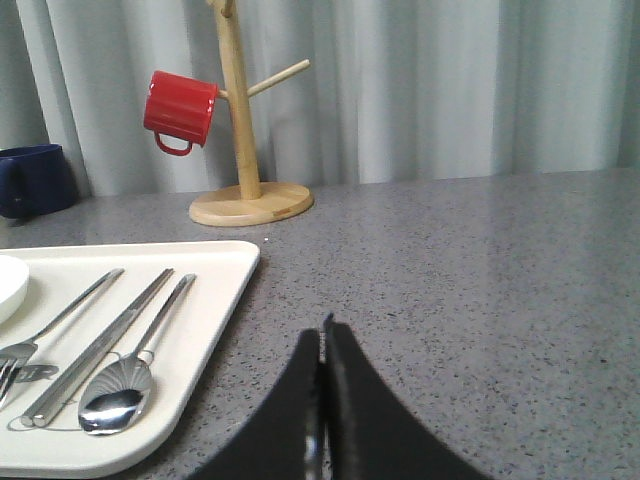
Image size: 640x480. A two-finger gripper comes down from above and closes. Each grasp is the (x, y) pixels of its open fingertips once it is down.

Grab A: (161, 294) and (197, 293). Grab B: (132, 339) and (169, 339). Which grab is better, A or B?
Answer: B

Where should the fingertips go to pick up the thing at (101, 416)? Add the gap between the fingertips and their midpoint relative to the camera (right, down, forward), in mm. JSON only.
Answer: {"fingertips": [[129, 342], [169, 340]], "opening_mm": 27, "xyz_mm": [-110, 75, 326]}

